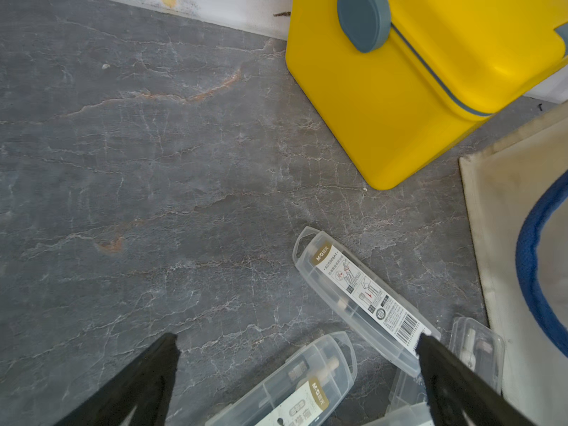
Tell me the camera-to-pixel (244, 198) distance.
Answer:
About 23.1 centimeters.
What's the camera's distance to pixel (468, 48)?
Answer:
About 12.4 centimeters.
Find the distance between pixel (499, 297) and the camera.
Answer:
About 22.2 centimeters.
